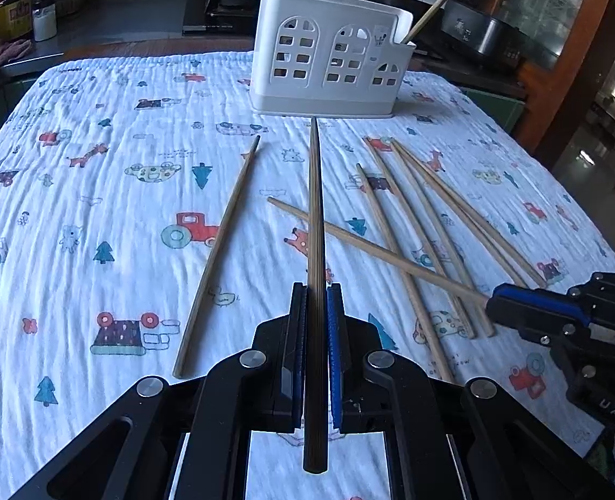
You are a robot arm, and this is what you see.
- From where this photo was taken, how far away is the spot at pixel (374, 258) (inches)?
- 9.9 in
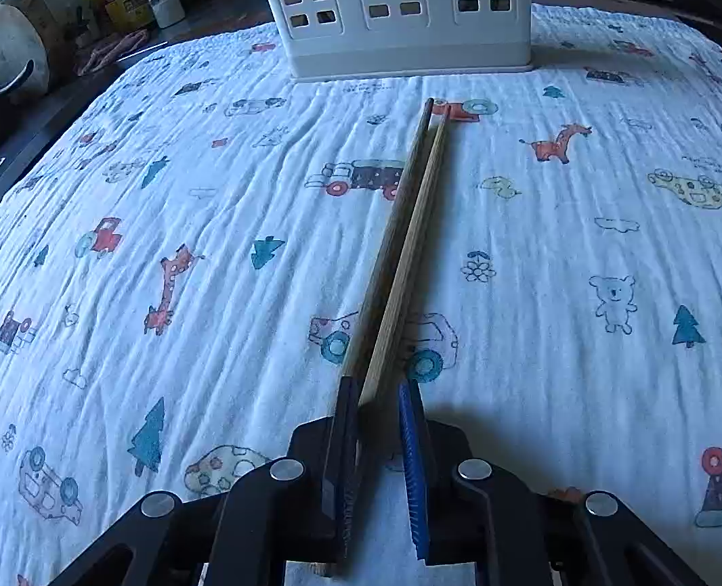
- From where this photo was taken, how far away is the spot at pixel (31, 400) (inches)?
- 6.4 in
